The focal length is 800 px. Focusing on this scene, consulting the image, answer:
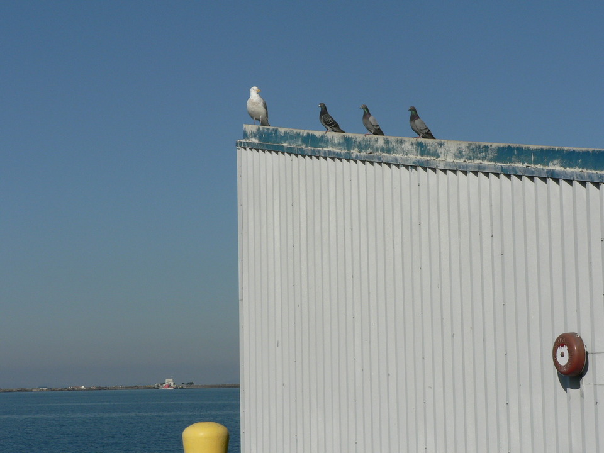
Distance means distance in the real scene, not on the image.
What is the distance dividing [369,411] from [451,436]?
135 cm

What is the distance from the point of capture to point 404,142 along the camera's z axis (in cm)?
975

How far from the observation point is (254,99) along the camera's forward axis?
13.2 metres

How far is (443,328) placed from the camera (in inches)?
353

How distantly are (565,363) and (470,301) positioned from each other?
4.69ft

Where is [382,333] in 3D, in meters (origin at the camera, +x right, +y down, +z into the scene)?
(0.98, 1.31, 9.77)

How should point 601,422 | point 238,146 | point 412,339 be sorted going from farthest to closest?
point 238,146, point 412,339, point 601,422

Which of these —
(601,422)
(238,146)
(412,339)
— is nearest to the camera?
(601,422)

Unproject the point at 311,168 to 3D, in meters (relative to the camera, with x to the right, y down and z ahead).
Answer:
(0.13, -0.80, 11.02)

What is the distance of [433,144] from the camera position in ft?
30.6

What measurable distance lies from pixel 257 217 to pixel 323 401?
292cm

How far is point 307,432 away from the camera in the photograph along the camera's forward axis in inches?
421

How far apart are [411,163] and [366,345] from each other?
232cm

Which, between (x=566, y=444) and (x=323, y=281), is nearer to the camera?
(x=566, y=444)

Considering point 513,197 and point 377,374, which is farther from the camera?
point 377,374

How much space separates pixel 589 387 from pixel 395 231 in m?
3.06

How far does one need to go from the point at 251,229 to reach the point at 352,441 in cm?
353

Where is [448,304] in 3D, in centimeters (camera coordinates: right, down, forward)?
(163, 86, 891)

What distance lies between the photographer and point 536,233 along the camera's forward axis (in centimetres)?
801

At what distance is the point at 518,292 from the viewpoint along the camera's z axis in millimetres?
8141

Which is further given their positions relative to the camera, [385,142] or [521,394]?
[385,142]

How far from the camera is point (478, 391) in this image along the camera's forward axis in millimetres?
8523

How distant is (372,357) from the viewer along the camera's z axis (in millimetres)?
9883
